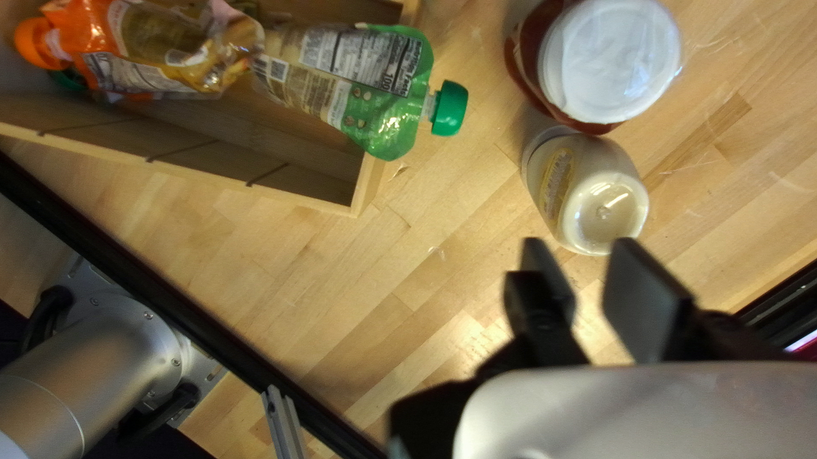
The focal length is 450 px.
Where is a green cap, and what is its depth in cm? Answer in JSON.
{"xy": [452, 94], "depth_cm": 25.6}
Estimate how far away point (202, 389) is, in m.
0.46
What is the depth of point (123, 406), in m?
0.40
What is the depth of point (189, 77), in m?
0.27
